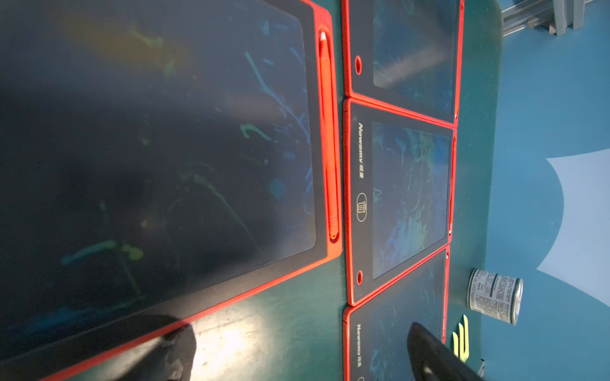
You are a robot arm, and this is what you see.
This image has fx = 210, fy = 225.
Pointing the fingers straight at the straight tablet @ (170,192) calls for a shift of 2 inches left and 2 inches up.
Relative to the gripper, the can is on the right.
